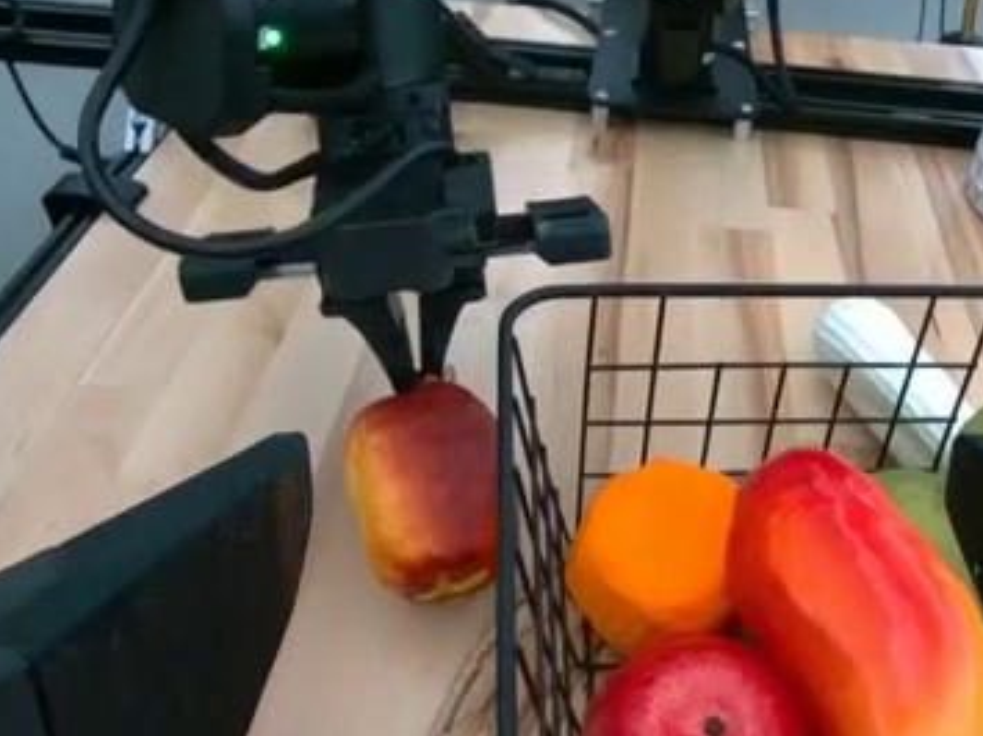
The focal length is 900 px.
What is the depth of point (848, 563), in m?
0.260
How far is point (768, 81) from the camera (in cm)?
68.5
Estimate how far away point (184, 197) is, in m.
0.581
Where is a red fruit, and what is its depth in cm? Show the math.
Position in the image: (696, 731)
Edge pixels: (588, 720), (807, 720)
Size in the image = 807 - 588 = 219 px
Real size ≈ 6.4 cm
Depth = focal length · real size / size in the image = 900 · 6.4 / 219 = 26.3 cm
